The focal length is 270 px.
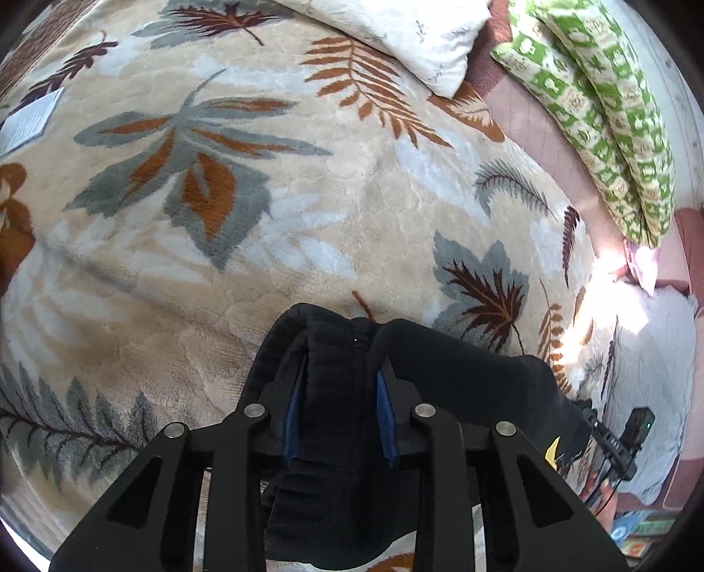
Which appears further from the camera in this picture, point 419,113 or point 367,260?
point 419,113

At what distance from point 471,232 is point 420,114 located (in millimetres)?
130

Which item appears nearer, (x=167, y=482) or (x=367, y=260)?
(x=167, y=482)

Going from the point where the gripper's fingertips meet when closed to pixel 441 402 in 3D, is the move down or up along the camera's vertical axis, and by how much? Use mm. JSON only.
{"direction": "down", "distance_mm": 33}

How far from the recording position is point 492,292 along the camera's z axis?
215 millimetres

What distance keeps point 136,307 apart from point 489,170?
0.345 metres

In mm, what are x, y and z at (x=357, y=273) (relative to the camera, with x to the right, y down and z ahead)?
(11, -9, 156)

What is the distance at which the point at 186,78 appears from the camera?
0.131 metres

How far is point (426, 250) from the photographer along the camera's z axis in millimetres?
187

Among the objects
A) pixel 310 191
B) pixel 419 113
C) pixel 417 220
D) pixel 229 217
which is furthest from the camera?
pixel 419 113

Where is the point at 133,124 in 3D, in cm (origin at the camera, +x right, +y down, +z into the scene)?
(-13.3, -10.6, 11.2)

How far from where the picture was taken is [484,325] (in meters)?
0.203

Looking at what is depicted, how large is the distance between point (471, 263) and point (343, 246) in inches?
4.79

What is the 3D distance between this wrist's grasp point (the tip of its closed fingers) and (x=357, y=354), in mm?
19

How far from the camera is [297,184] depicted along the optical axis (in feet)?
0.486

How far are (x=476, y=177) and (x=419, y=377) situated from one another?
0.715 ft

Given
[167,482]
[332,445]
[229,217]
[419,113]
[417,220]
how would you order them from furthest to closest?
1. [419,113]
2. [417,220]
3. [229,217]
4. [332,445]
5. [167,482]

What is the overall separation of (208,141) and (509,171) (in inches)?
13.75

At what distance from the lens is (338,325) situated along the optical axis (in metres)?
0.120

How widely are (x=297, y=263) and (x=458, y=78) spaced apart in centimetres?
28.6

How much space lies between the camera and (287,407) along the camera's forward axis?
8.0 cm

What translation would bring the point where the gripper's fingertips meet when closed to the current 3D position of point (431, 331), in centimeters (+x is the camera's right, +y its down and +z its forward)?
(5.4, -1.0, 1.9)

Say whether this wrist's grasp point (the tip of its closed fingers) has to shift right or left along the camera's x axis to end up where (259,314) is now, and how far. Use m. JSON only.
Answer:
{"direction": "left", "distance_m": 0.037}

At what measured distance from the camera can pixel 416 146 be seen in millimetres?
205

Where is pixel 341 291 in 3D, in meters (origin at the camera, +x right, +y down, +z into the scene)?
(0.001, 0.002, 0.149)

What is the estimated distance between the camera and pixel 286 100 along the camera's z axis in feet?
0.522
